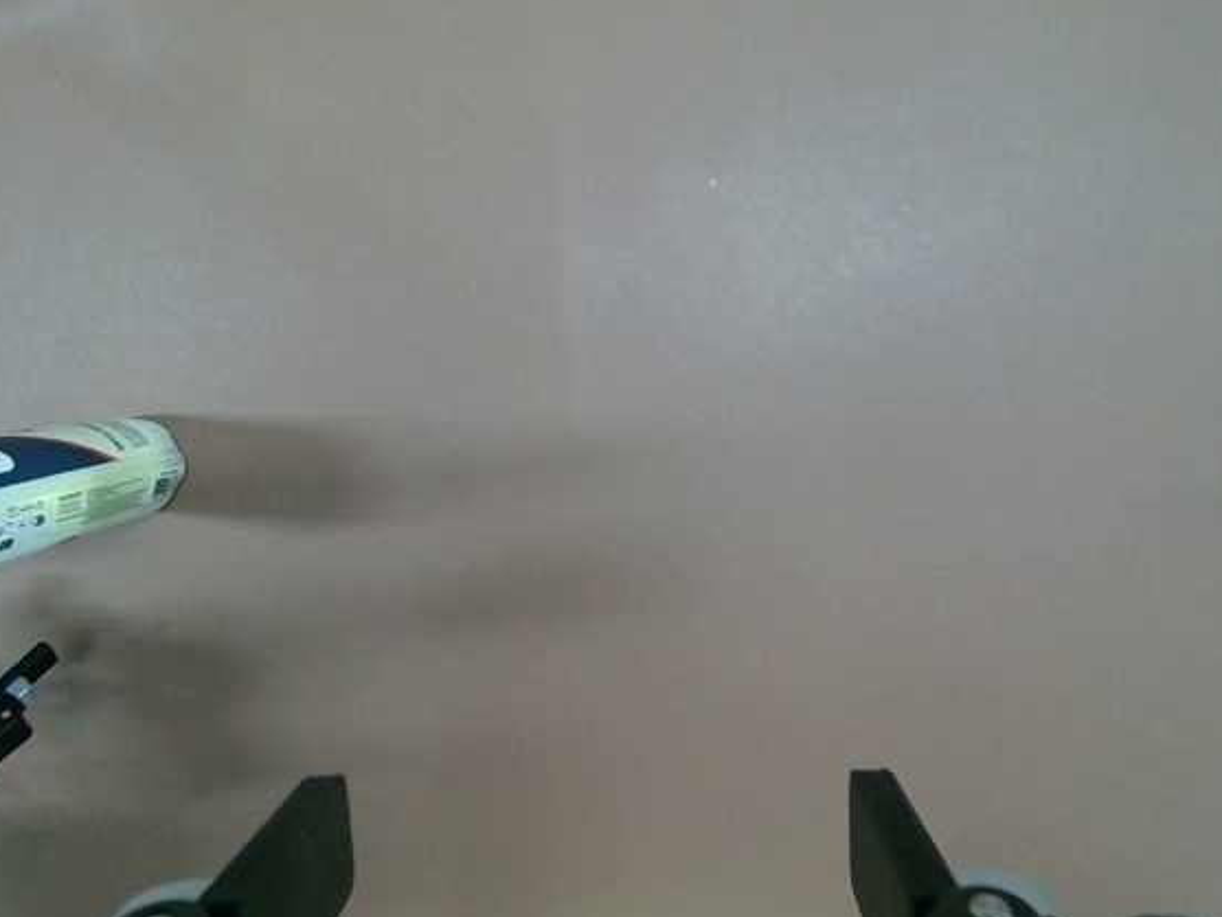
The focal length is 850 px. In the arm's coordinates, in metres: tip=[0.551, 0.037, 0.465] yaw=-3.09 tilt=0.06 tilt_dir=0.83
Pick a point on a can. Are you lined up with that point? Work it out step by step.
Can: pixel (29, 490)
Spot straight below the gripper: (661, 460)
Gap right in the picture ≈ -0.333 m
Gap up in the picture ≈ 0.012 m, after correcting for the viewing angle (in raw pixels, the point is below the landing spot)
Picture right, in the arm's axes = (cos(yaw), sin(yaw)) = (cos(-3.09), sin(-3.09)) = (-0.999, -0.052)
Picture up, in the arm's axes = (-sin(yaw), cos(yaw)) = (0.052, -0.999)
Move = gap right · picture right + gap up · picture up = -0.333 · (-0.999, -0.052) + 0.012 · (0.052, -0.999) = (0.333, 0.005) m
New position = tip + move = (0.551, 0.037) + (0.333, 0.005) = (0.884, 0.042) m
Length of the move = √(0.333² + 0.005²) = 0.333 m
Lined up (within 0.02 m)? 0.333 ≥ 0.02, so no
